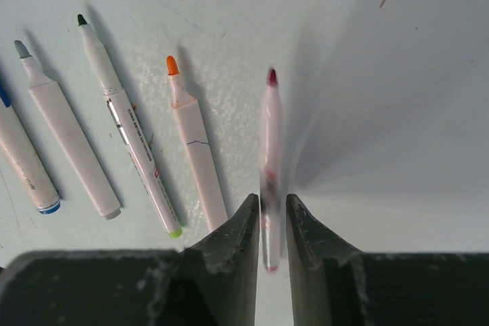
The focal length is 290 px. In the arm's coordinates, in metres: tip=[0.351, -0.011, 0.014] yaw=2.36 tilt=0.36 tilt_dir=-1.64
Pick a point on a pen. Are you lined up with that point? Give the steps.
Pen: at (119, 105)
Where the gripper would land: (273, 195)
Offset right in the image ≈ -0.074 m
Offset up in the image ≈ 0.045 m
Image right, in the arm's axes = (cos(yaw), sin(yaw)) = (cos(2.36), sin(2.36)) = (-0.710, 0.704)
Image up, in the arm's axes = (-sin(yaw), cos(yaw)) = (-0.704, -0.710)
Move = offset right × image right + offset up × image up = -0.074 × (-0.710, 0.704) + 0.045 × (-0.704, -0.710) = (0.021, -0.084) m
Target = tip + move = (0.351, -0.011) + (0.021, -0.084) = (0.372, -0.095) m
Length of the move = √(0.021² + (-0.084)²) = 0.087 m
Lined up (within 0.02 m)? 0.087 ≥ 0.02, so no
